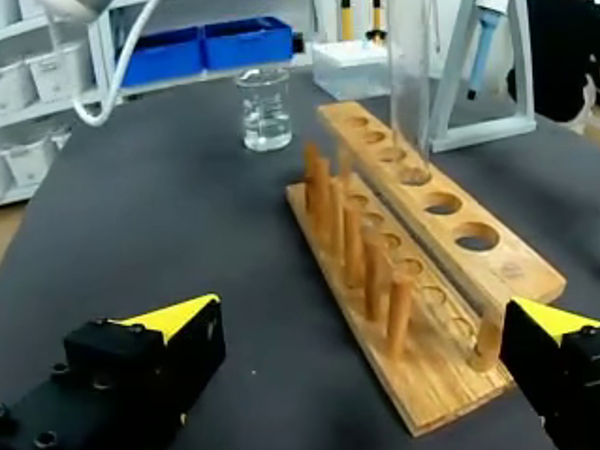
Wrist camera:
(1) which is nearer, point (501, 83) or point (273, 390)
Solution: Point (273, 390)
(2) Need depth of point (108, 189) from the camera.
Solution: About 41.3 cm
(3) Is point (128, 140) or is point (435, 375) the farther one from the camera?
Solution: Point (128, 140)
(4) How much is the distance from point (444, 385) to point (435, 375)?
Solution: About 0.8 cm
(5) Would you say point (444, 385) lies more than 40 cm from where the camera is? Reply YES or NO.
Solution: NO
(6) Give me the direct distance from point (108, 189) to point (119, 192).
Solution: About 2.1 cm
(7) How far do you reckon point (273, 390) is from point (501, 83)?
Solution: About 303.3 cm
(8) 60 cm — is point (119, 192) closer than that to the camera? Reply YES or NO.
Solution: YES
